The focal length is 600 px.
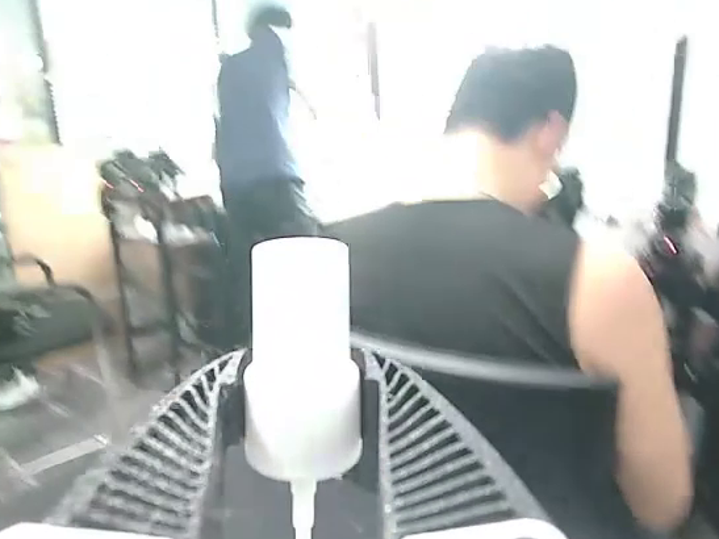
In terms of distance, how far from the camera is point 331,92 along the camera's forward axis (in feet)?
8.90

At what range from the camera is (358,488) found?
0.65 m

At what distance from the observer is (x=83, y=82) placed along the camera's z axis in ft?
9.66

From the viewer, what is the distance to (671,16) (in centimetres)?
200.4

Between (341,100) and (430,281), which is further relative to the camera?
(341,100)

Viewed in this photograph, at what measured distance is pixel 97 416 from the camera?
7.508ft

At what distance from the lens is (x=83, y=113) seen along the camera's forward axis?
2979 millimetres

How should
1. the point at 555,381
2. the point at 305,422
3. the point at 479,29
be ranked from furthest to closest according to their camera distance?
1. the point at 479,29
2. the point at 555,381
3. the point at 305,422

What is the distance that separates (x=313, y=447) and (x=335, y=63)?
2737mm

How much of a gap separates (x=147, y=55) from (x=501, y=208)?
271.0cm

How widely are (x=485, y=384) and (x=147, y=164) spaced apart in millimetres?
2108

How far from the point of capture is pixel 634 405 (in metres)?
0.68

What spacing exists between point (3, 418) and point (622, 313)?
7.819 ft

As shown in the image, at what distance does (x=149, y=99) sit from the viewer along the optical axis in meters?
3.01

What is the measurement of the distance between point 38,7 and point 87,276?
52.62 inches

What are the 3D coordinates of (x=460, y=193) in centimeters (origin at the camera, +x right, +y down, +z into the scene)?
(14.0, -10.5, 83.0)

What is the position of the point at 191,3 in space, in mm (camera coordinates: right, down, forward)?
(-834, -1320, 2903)

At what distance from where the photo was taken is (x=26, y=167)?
2.48 m

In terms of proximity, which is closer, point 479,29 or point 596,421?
point 596,421

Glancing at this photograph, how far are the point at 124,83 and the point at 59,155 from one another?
614 mm

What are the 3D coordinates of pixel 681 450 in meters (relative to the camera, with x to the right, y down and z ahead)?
(0.365, 0.205, 0.702)

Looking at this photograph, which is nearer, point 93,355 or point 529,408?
point 529,408

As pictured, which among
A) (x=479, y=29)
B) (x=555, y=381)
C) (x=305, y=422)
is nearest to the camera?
(x=305, y=422)
